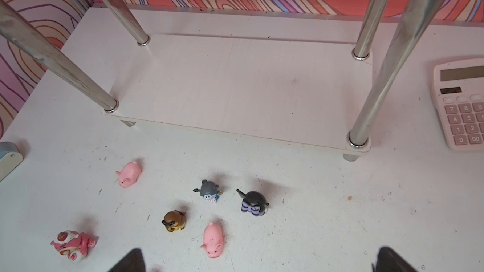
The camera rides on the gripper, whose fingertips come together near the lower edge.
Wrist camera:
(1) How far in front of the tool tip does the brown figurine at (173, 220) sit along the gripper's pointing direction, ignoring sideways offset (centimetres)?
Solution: 22.9 centimetres more.
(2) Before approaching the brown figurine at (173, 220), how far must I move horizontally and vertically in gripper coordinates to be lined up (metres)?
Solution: Go 0.142 metres left and 0.226 metres down.
